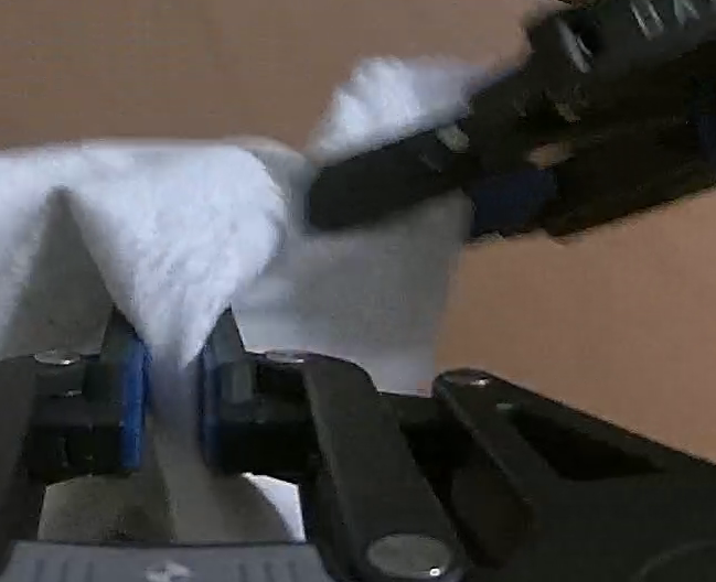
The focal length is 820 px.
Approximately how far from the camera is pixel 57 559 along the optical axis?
2.57 inches

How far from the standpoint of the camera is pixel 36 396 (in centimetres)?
9.4

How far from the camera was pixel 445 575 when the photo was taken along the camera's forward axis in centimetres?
6.9

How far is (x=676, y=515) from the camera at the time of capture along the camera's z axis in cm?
7.5

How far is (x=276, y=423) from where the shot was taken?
10.4 centimetres

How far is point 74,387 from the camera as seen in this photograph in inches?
4.05

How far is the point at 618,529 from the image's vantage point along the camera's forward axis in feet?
0.241

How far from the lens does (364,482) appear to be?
0.081 metres

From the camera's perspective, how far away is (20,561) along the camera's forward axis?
0.064m
